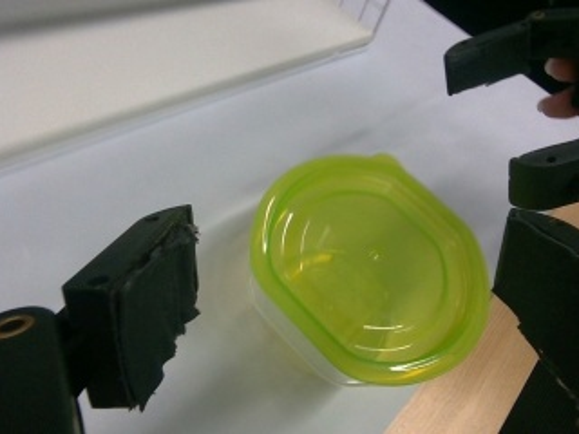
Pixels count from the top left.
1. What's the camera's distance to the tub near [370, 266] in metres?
About 0.164 m from the camera.
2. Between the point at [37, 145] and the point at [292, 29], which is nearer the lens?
The point at [37, 145] is closest.
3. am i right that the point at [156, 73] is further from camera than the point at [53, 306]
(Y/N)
Y
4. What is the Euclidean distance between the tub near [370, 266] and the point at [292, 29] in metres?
About 0.253 m apart.
